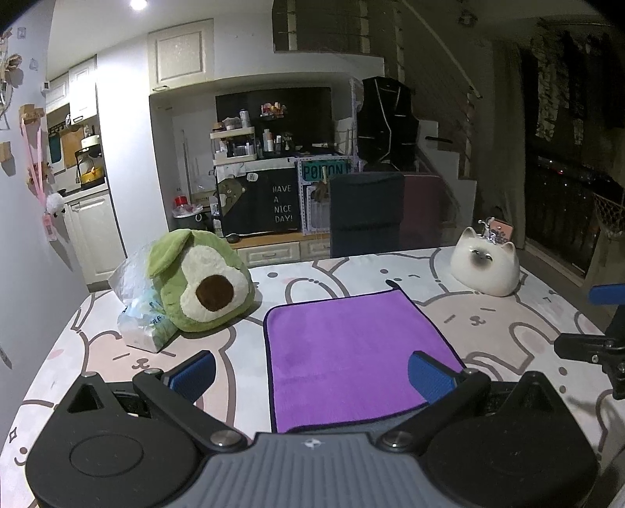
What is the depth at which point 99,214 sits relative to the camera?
1.82m

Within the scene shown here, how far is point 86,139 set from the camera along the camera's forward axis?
5.057 feet

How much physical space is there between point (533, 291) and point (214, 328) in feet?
2.37

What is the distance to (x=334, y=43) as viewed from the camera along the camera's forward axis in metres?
1.53

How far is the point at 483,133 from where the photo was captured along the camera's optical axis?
7.545 ft

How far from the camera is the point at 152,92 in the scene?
145.4 centimetres

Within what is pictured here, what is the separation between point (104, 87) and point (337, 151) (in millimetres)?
1970

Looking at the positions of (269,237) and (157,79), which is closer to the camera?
(157,79)

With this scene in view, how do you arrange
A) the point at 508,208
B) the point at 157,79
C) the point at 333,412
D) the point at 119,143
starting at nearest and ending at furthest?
the point at 333,412 → the point at 157,79 → the point at 119,143 → the point at 508,208

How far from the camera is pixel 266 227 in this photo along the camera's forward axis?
7.332ft

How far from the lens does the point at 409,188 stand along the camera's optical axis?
188.7cm

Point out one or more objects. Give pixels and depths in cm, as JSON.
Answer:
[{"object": "dark chair", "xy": [367, 215], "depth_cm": 133.3}, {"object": "white cat figurine", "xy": [484, 266], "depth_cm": 54.7}, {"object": "plastic bag", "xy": [137, 309], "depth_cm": 43.9}, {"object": "green avocado plush", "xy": [199, 281], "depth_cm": 48.0}, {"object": "purple towel", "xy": [352, 352], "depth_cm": 44.7}]

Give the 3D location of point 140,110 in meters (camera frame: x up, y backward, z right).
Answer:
(1.223, -1.509, -1.192)

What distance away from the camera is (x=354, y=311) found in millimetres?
537

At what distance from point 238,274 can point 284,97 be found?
2.14 metres

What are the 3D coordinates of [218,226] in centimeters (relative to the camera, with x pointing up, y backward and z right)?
(47.8, -224.0, -74.5)

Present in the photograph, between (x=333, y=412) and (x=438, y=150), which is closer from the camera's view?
(x=333, y=412)

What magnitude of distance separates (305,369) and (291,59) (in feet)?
6.52
